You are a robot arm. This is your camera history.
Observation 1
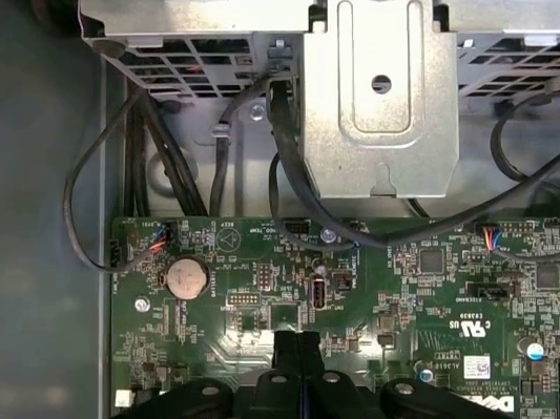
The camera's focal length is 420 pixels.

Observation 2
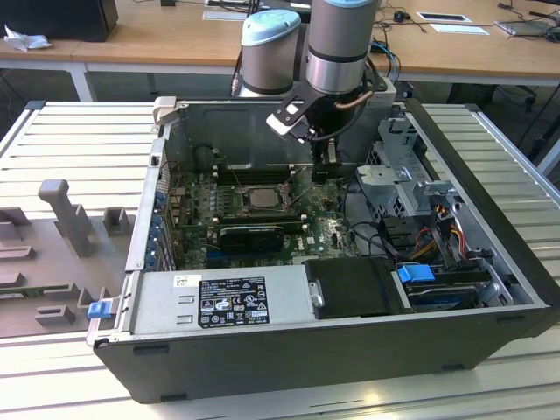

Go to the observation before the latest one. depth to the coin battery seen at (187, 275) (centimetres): 20.5
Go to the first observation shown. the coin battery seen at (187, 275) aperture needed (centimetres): 2.2
